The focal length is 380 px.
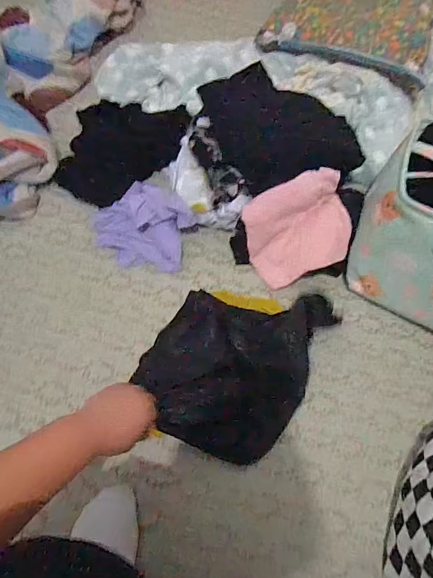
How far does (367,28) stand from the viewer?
91.5 centimetres

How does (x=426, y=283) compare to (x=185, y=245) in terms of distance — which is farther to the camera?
(x=185, y=245)

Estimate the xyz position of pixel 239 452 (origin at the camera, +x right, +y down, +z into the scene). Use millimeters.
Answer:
(36, 256, 596)

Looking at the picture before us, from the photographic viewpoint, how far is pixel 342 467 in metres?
0.596

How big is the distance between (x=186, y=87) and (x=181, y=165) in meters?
0.318

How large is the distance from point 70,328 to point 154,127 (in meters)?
0.453

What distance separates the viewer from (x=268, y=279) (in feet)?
2.386

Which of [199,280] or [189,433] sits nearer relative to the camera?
[189,433]

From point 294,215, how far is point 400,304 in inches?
9.76

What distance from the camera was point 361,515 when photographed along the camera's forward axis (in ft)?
1.865

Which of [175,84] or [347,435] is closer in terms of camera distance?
[347,435]

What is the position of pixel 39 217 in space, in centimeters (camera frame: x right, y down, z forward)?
(-36.7, -14.7, 78.5)

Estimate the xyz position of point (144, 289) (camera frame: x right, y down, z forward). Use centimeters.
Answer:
(-13.7, 0.1, 71.7)

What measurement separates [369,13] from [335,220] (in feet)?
2.031

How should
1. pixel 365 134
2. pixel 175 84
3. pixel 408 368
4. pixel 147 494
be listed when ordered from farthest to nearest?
1. pixel 175 84
2. pixel 365 134
3. pixel 408 368
4. pixel 147 494

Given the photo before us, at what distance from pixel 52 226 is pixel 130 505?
54.3 cm

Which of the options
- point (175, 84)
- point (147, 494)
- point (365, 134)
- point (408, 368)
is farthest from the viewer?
point (175, 84)

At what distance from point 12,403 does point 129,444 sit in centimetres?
26.3

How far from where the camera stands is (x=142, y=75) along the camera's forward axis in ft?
3.078

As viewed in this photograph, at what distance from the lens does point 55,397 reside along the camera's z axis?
61.8 centimetres

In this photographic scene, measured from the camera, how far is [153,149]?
2.681 ft

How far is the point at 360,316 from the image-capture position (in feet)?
2.325

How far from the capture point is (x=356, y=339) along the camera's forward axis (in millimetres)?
689
